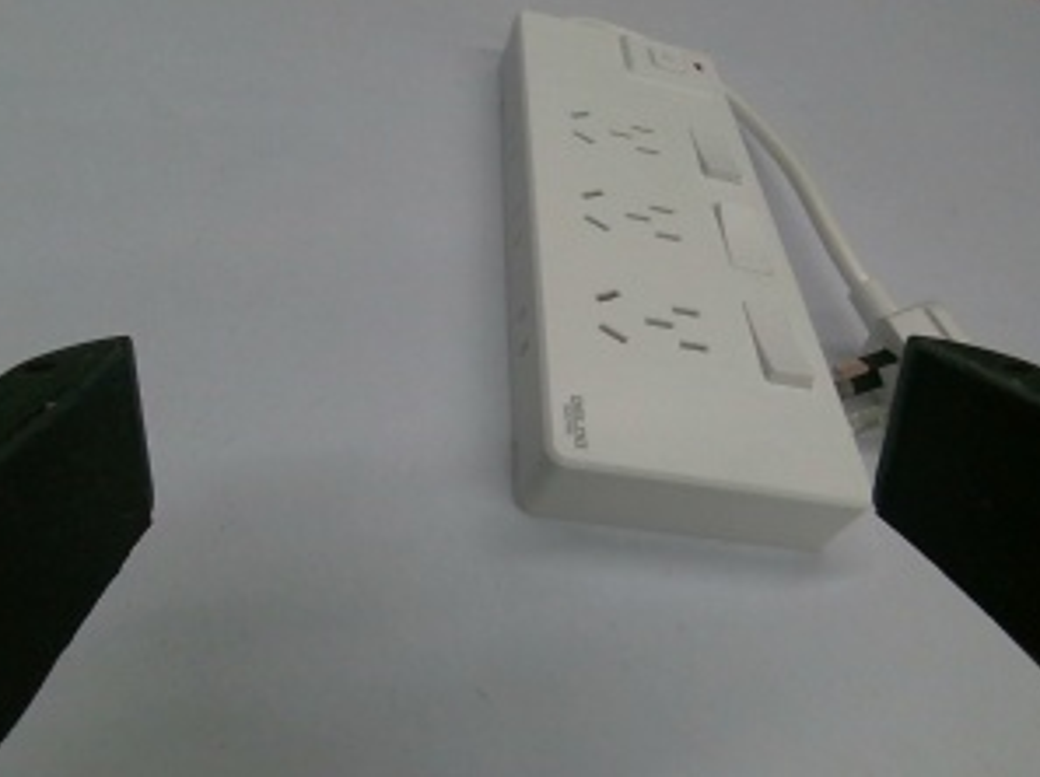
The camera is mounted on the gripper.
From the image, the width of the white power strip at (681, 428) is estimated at 9.0cm.
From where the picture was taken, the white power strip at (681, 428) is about 18.7cm away.
